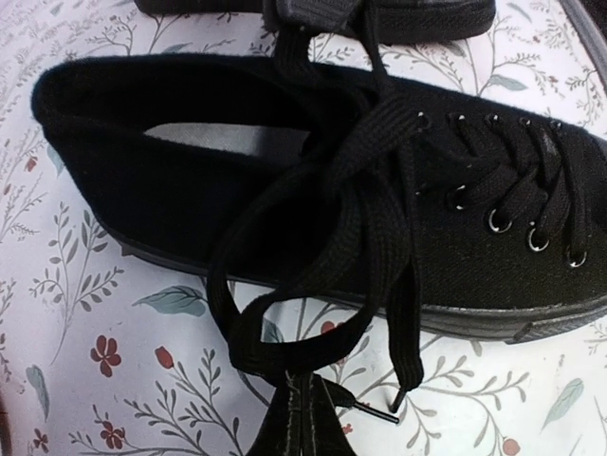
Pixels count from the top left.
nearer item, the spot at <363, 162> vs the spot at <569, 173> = The spot at <363, 162>
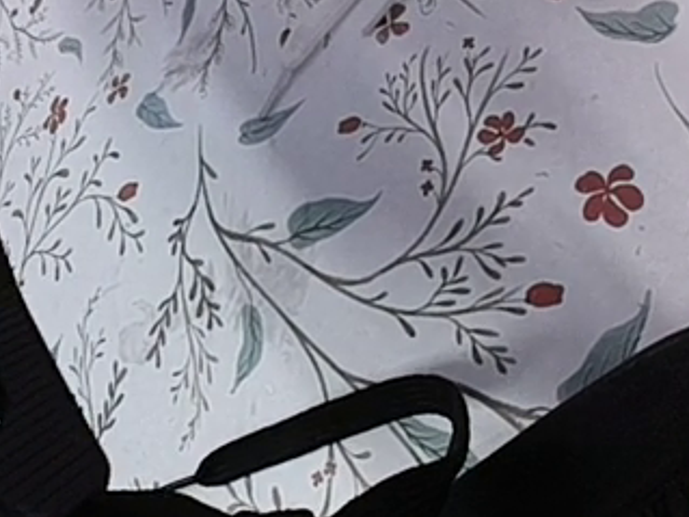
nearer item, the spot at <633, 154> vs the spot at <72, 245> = The spot at <633, 154>
